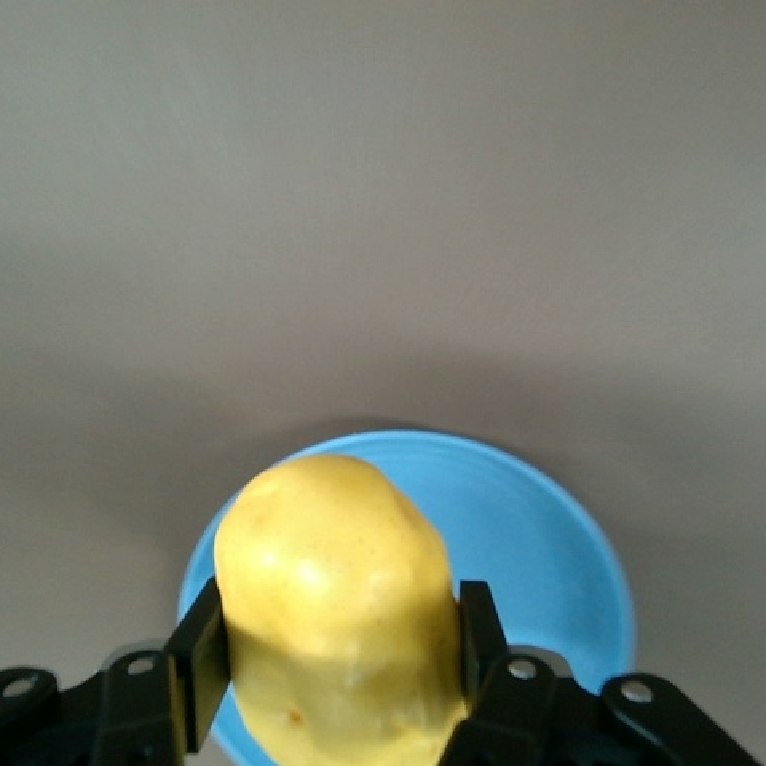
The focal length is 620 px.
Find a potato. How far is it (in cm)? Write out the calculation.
Position in the image: (331, 565)
Edges: (228, 630), (452, 598)
Apparent size = sqrt((452 - 228)^2 + (630 - 598)^2) = 226 px
Physical size ≈ 5.0 cm
Distance from the camera = focal length * physical size / apparent size = 620 * 5.0 / 226 = 13.7 cm
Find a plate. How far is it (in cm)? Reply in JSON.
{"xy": [514, 530], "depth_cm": 27.4}
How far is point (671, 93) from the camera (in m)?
0.240
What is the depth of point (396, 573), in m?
0.128
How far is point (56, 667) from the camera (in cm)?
30.7
